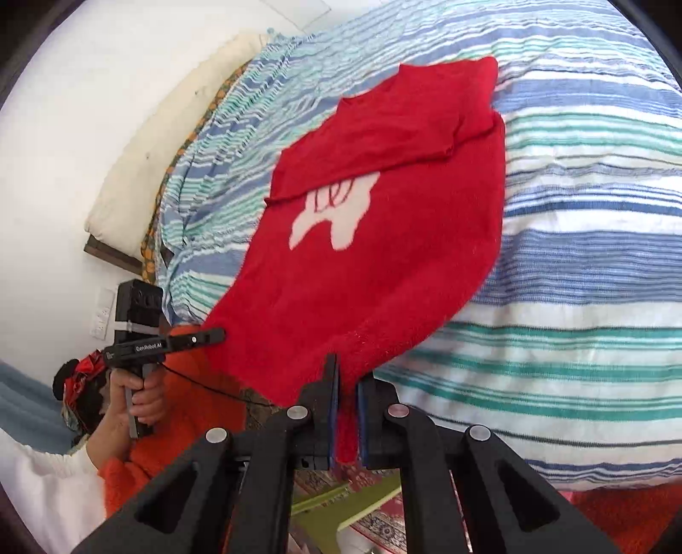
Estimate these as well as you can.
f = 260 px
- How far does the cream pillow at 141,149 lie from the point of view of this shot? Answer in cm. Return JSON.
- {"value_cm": 82.0}
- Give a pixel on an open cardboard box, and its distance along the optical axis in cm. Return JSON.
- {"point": null, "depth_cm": null}
